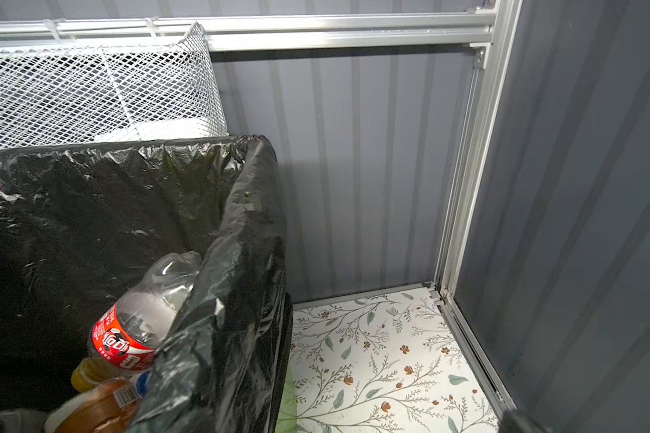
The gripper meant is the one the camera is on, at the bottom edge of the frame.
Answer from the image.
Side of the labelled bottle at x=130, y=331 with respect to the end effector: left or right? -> To grasp the labelled bottle at x=130, y=331, the jaws have to slide left.
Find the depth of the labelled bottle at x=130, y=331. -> The estimated depth of the labelled bottle at x=130, y=331 from the camera is 9.8 inches.
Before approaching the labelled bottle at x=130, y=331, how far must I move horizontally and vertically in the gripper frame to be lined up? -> The alignment correction needed for the labelled bottle at x=130, y=331 in the end effector's frame is 7.4 inches to the left and 3.1 inches down.
